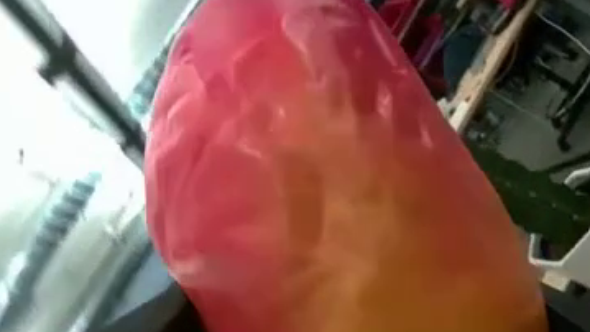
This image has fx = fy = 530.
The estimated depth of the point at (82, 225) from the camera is 4266 mm.
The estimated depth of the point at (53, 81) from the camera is 2109 mm.
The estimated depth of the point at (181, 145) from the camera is 86 mm.
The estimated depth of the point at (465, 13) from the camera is 3650 mm.
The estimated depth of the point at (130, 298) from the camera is 5188 mm.
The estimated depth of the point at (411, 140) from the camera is 79 mm.
